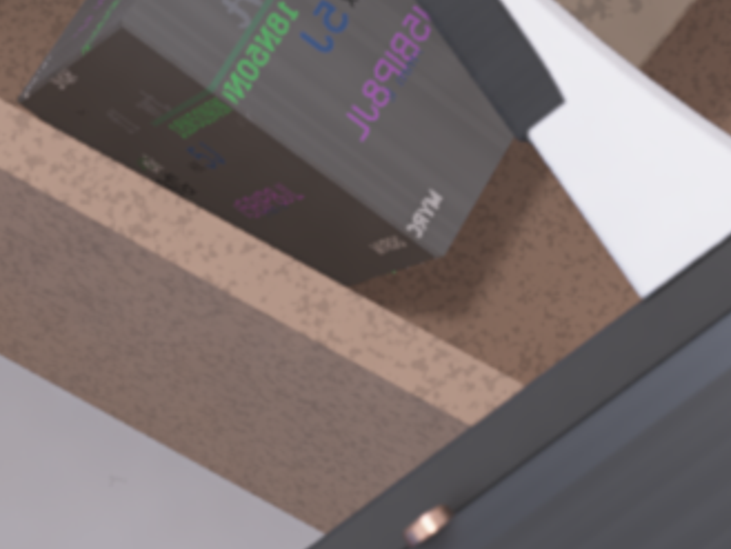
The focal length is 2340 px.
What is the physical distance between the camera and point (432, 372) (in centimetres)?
37.8

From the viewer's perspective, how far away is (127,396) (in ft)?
1.557

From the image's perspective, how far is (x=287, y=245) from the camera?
0.475m

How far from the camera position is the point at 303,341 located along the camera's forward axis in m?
0.382

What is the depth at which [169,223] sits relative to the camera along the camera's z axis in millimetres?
384

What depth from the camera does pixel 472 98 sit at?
44.4 centimetres

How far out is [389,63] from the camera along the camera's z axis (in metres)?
0.438

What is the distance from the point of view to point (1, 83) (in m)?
0.517

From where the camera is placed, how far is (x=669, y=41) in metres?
0.530
